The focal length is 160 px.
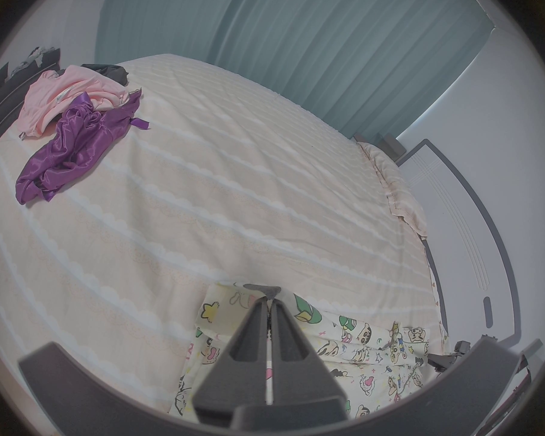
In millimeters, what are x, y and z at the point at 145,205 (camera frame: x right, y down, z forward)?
(-176, -18, 178)

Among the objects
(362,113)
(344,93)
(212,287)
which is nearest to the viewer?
(212,287)

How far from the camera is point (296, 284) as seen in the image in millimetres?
226

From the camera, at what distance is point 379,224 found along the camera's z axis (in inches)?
18.92

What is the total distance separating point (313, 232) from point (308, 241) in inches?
1.12

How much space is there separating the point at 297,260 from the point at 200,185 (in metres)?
0.201

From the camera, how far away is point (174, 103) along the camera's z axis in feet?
1.054

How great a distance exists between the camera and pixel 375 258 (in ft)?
1.197

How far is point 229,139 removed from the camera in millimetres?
336

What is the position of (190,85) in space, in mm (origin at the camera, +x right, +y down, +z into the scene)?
(-292, -482, 418)

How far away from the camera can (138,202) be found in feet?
0.566

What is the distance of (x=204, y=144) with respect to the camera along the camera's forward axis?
0.289 m

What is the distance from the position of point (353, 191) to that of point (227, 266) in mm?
493

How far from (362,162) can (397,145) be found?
77.3 cm

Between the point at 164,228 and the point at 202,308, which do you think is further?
the point at 164,228

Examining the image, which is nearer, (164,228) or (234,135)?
(164,228)

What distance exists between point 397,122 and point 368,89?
476mm

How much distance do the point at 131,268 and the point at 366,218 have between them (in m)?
0.557

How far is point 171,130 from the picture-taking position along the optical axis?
0.267m

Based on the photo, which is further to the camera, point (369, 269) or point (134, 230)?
point (369, 269)

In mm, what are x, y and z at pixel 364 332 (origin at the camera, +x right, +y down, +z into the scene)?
(175, 214, 226)

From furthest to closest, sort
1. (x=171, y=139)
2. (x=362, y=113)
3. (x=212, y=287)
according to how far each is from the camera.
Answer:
(x=362, y=113), (x=171, y=139), (x=212, y=287)

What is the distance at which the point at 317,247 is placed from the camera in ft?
0.939
